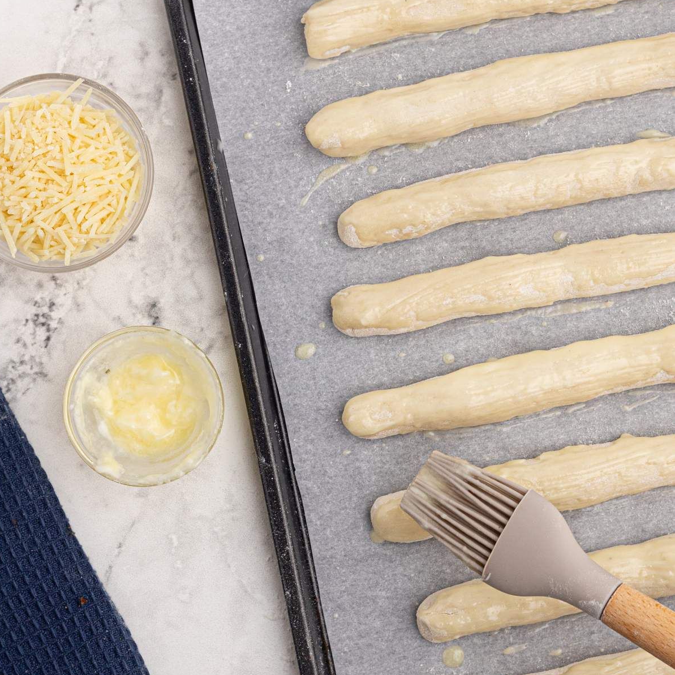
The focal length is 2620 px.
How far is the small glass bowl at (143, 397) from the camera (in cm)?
91.7
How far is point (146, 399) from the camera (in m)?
0.92
